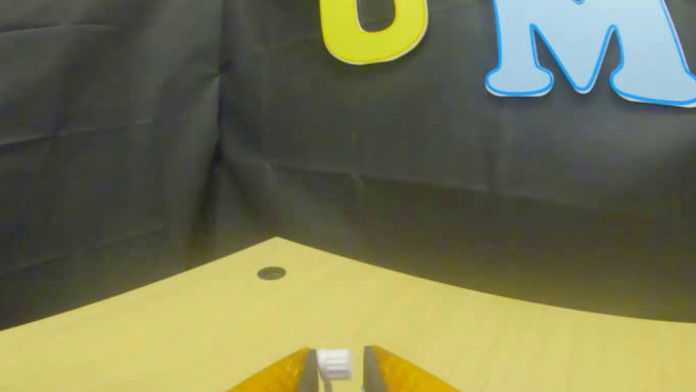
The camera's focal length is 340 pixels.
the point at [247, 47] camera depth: 78.9 cm
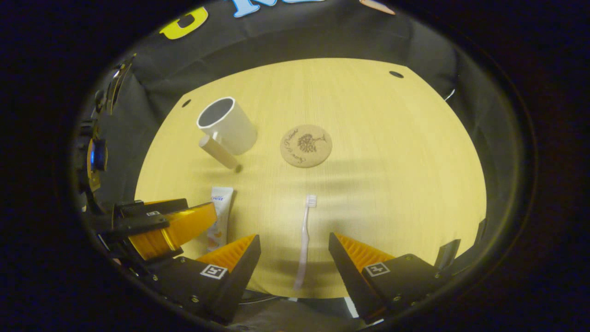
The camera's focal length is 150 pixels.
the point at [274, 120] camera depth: 27.2 cm
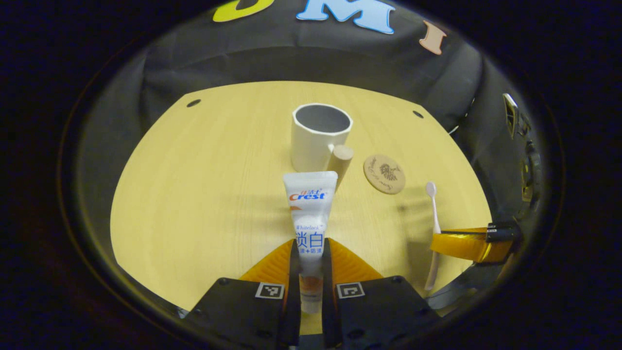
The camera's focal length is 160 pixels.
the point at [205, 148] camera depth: 27.5 cm
